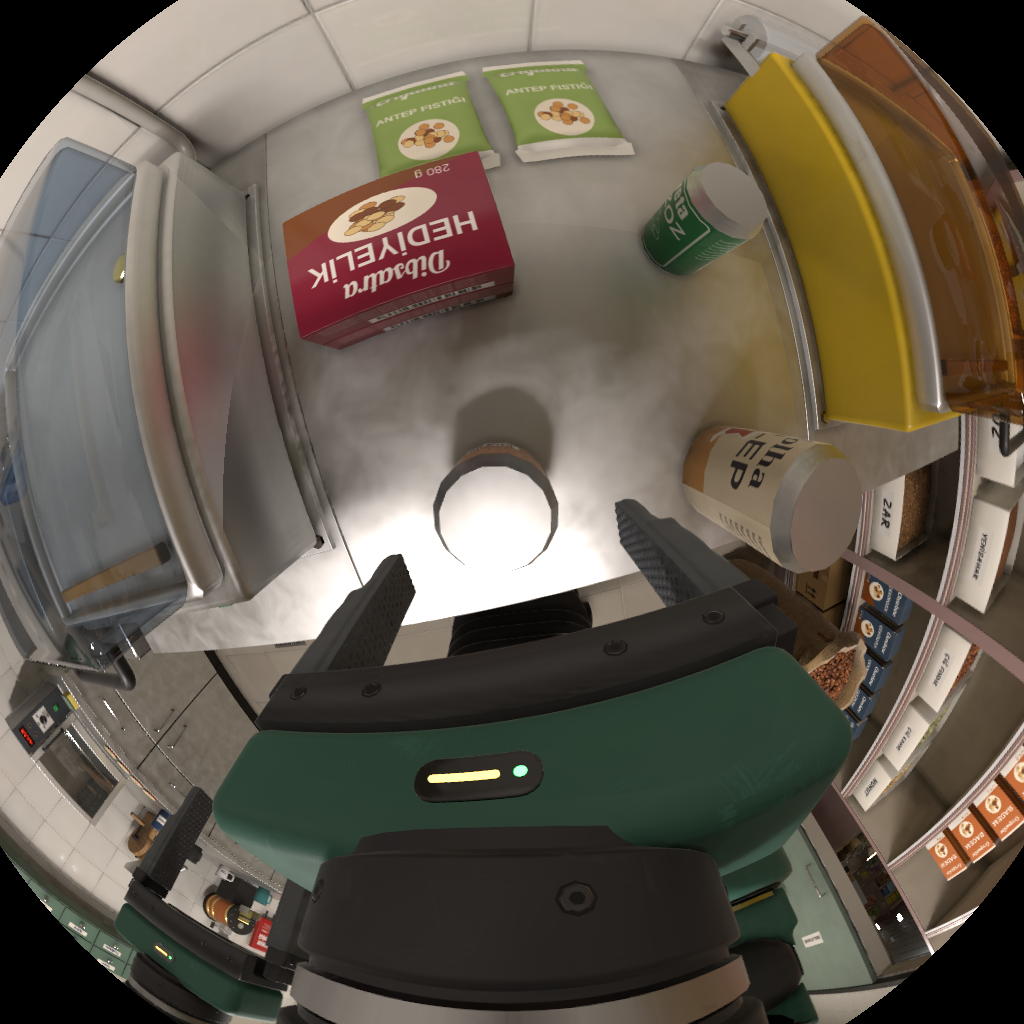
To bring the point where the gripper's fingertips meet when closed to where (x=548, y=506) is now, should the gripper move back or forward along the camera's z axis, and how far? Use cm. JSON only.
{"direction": "forward", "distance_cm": 4.6}

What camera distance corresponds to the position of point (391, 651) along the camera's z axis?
4.612 feet

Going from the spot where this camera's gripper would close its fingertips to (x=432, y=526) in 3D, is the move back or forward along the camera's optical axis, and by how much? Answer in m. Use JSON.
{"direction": "forward", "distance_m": 0.143}

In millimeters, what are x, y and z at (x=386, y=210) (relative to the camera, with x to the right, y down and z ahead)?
(-89, -213, 188)

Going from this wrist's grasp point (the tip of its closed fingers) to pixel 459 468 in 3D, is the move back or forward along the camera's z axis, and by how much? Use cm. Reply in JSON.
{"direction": "forward", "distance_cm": 4.7}

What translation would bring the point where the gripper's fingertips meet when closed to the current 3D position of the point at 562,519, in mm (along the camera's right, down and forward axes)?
(46, -12, 143)

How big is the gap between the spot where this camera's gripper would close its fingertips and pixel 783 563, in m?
0.18

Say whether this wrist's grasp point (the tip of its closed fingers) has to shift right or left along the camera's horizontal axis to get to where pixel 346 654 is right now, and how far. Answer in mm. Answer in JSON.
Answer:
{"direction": "left", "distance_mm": 55}

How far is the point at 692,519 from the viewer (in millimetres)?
330

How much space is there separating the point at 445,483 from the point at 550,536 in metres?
0.08

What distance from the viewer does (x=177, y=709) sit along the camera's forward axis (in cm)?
101.2

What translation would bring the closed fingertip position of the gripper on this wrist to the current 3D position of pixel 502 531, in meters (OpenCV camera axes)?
(-0.006, -0.007, 0.050)

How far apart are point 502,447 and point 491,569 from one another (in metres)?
0.09

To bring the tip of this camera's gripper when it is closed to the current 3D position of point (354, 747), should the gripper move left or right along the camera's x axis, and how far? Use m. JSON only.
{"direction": "left", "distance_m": 0.027}

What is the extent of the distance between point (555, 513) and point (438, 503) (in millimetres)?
77

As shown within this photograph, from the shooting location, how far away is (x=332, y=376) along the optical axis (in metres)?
0.29

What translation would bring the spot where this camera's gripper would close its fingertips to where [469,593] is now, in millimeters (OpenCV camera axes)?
(-41, 59, 163)

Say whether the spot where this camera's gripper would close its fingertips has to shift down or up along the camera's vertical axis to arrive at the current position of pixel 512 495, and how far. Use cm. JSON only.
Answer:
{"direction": "up", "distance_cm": 2.9}

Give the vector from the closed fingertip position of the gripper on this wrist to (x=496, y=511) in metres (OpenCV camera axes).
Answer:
(-0.009, -0.019, 0.047)

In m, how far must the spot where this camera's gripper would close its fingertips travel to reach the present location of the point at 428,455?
0.16
